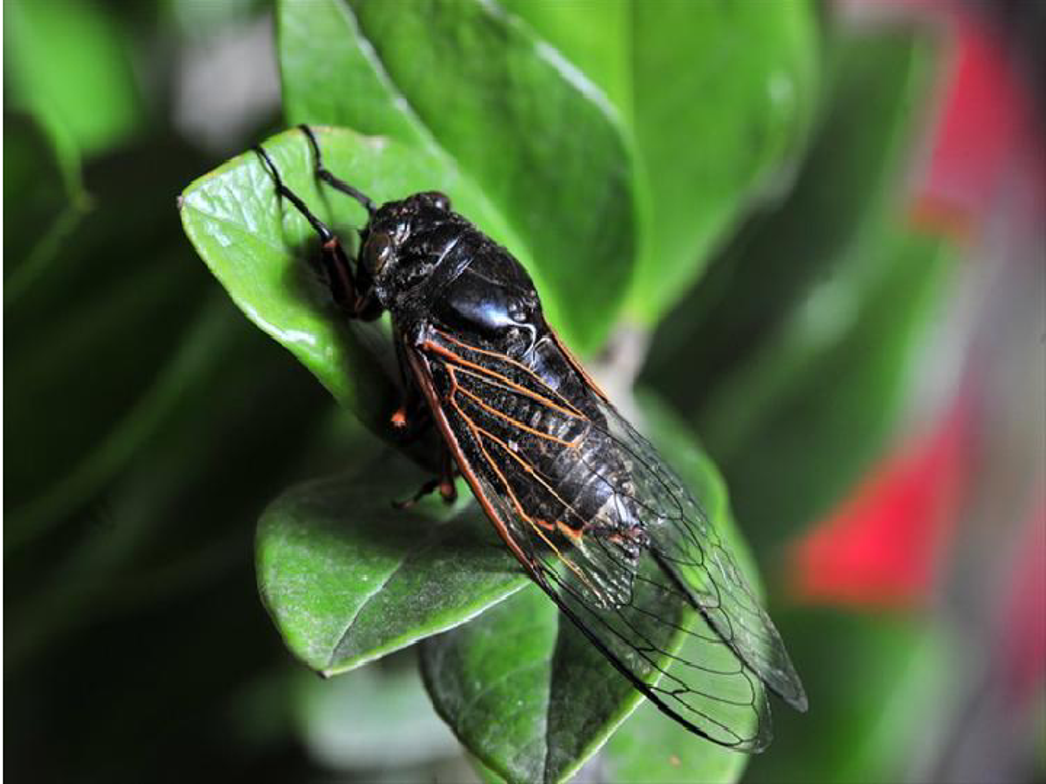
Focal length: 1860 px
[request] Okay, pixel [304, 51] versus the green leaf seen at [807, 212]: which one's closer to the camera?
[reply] pixel [304, 51]
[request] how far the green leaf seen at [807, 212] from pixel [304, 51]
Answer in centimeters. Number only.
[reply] 7.4
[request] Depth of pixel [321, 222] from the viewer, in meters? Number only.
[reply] 0.150
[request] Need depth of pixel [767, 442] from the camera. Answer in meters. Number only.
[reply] 0.210
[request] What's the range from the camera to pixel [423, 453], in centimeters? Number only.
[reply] 15.4
